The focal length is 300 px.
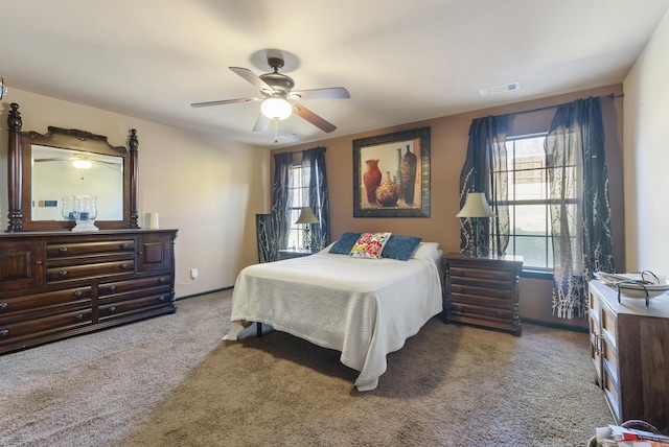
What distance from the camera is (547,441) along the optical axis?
5.05 ft

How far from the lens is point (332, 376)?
2195 mm

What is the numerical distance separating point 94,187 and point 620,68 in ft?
17.5

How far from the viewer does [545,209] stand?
10.6 ft

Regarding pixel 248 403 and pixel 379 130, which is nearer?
pixel 248 403

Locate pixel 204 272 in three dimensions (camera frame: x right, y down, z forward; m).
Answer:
(-1.99, 0.74, 4.60)

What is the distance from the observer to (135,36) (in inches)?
81.1

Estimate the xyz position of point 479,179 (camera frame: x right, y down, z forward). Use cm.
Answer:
(167, -51, 346)

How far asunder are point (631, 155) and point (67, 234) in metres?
5.24

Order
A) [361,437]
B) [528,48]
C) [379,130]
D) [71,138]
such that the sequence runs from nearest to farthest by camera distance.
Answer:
[361,437], [528,48], [71,138], [379,130]

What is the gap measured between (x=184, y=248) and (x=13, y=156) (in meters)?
1.99

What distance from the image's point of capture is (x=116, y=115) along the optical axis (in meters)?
3.65

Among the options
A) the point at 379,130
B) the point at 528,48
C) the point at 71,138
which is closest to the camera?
the point at 528,48

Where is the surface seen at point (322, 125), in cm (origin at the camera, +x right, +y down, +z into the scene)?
(-12, -96, 295)

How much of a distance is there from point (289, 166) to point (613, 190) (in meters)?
4.22

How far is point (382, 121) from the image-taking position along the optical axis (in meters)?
3.99

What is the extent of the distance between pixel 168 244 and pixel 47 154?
149 cm

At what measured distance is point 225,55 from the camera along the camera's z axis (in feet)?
7.59

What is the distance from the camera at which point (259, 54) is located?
90.7 inches

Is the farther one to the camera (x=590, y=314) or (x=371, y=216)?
(x=371, y=216)

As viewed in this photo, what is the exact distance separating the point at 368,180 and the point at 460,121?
55.0 inches

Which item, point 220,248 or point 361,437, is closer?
point 361,437

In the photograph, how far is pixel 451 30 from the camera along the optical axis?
6.64 feet
